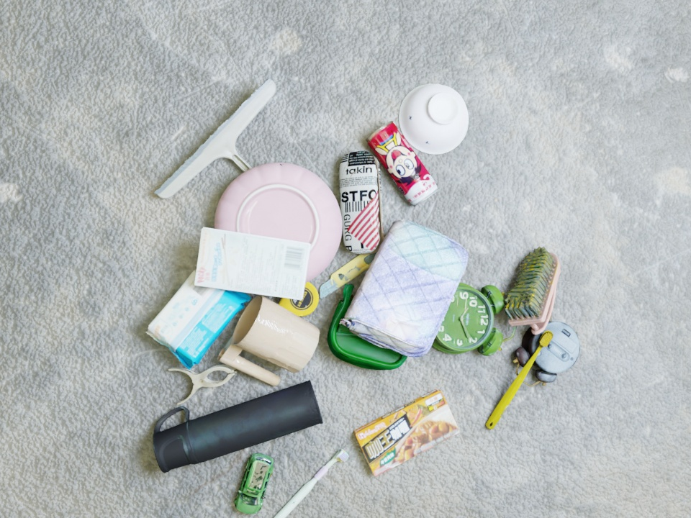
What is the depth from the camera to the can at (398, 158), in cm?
104.8
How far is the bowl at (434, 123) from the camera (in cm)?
105.6
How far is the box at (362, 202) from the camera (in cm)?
104.6
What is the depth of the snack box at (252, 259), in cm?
95.1
